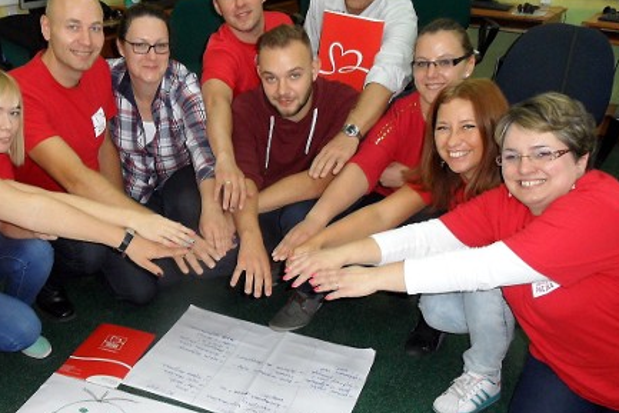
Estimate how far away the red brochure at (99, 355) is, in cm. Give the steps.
Edge pixels: (56, 371), (154, 336)
True size ≈ 33.7 cm
Size in the image = √((154 - 56)² + (371 - 336)²) = 104 px
Focal length ≈ 610 px
Distance from the camera = focal length · true size / size in the image = 610 · 33.7 / 104 = 197.7 cm
